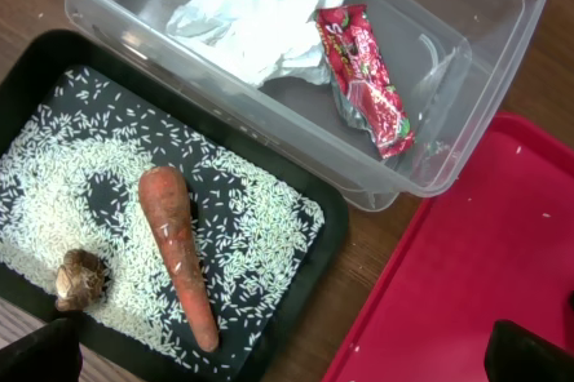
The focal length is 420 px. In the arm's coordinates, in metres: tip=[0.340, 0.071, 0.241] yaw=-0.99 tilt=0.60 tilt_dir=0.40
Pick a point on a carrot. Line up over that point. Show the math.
Carrot: at (163, 192)
Going straight down, the gripper lands at: (246, 276)
Error right in the picture ≈ -0.063 m
Error up in the picture ≈ 0.061 m
Picture right, in the arm's axes = (cos(yaw), sin(yaw)) = (cos(-0.99), sin(-0.99)) = (0.549, -0.836)
Picture up, in the arm's axes = (-sin(yaw), cos(yaw)) = (0.836, 0.549)
Move = error right * picture right + error up * picture up = -0.063 * (0.549, -0.836) + 0.061 * (0.836, 0.549) = (0.016, 0.086) m
Target = tip + move = (0.340, 0.071) + (0.016, 0.086) = (0.356, 0.157) m
Distance to move = sqrt(0.016^2 + 0.086^2) = 0.087 m
Lined up already (within 0.02 m)? 0.087 >= 0.02, so no
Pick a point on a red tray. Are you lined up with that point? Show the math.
Red tray: at (537, 222)
Going straight down, the gripper lands at: (246, 276)
Error right in the picture ≈ 0.260 m
Error up in the picture ≈ 0.047 m
Picture right, in the arm's axes = (cos(yaw), sin(yaw)) = (cos(-0.99), sin(-0.99)) = (0.549, -0.836)
Picture up, in the arm's axes = (-sin(yaw), cos(yaw)) = (0.836, 0.549)
Move = error right * picture right + error up * picture up = 0.260 * (0.549, -0.836) + 0.047 * (0.836, 0.549) = (0.182, -0.192) m
Target = tip + move = (0.340, 0.071) + (0.182, -0.192) = (0.522, -0.121) m
Distance to move = sqrt(0.182^2 + (-0.192)^2) = 0.265 m
Lined up (within 0.02 m)? 0.265 >= 0.02, so no
